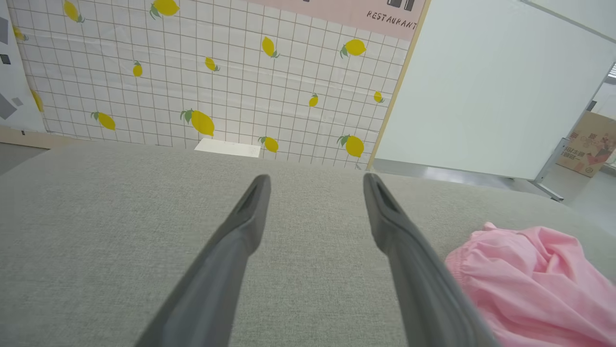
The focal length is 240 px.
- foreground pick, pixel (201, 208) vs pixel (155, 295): Pixel (155, 295)
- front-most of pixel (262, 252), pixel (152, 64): Pixel (262, 252)
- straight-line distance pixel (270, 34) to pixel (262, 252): 70.7 centimetres
